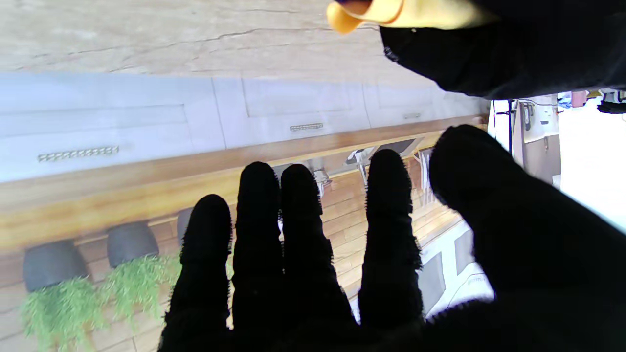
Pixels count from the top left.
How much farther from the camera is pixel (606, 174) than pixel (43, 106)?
Around 1980 millimetres

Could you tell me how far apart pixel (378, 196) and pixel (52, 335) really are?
Around 428 millimetres

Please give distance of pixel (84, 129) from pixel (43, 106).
Around 44 millimetres

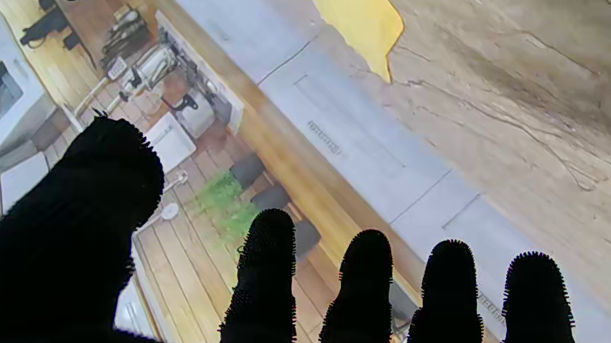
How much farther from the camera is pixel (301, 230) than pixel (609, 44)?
Around 406 millimetres

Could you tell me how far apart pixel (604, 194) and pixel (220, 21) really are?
Around 740 millimetres

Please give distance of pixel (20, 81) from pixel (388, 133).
Around 842 millimetres

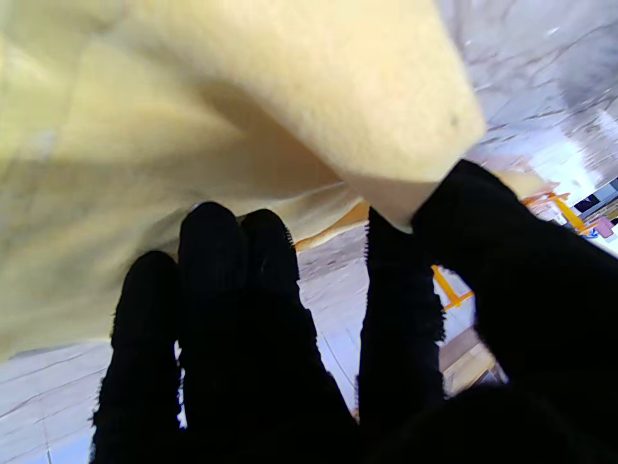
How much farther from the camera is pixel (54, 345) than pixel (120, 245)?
Around 32 millimetres

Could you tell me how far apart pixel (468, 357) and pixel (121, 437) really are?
Around 713 millimetres

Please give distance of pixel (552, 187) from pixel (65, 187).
Around 420 millimetres

